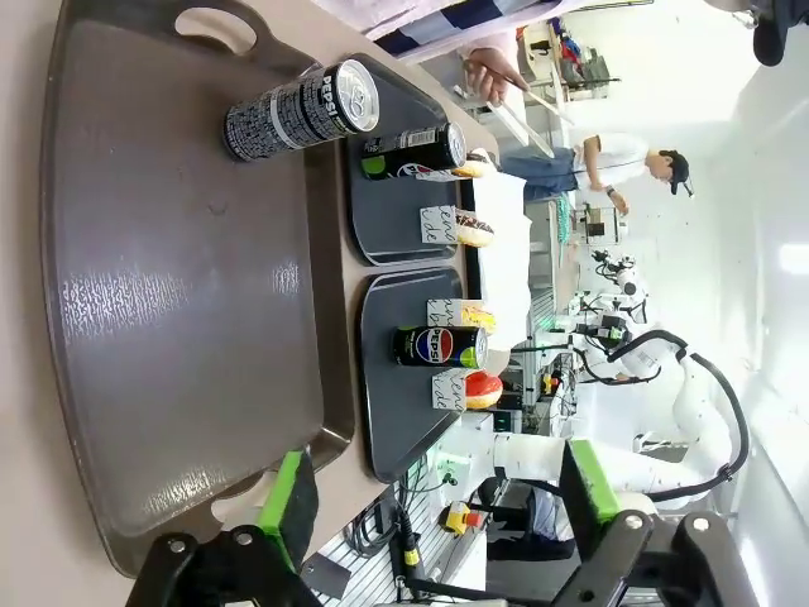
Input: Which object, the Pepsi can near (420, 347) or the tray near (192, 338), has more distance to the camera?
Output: the Pepsi can
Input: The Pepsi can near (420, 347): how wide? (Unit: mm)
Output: 48 millimetres
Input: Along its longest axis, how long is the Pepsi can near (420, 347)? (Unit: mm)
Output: 117 millimetres
